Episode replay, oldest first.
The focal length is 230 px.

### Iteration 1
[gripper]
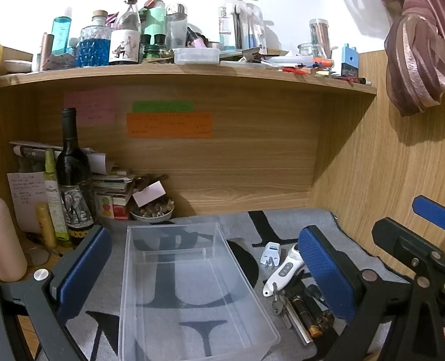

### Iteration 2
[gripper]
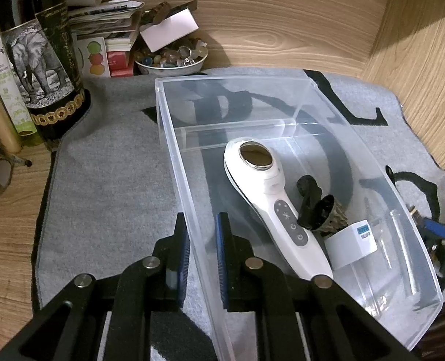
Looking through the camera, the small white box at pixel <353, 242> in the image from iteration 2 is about 5.9 inches away.
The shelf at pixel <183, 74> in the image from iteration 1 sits 11.6 inches from the camera.
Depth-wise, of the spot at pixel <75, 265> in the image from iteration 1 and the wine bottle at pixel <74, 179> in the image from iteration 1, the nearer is the spot at pixel <75, 265> in the image from iteration 1.
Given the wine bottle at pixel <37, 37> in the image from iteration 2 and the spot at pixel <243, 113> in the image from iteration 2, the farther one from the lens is the spot at pixel <243, 113> in the image from iteration 2.
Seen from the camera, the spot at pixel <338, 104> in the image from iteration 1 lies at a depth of 19.8 inches.
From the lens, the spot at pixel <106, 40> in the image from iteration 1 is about 11.0 inches away.
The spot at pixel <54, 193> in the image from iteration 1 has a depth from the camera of 13.7 inches.
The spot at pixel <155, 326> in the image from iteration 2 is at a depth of 5.1 inches.
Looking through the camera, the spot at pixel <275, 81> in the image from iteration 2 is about 7.8 inches away.
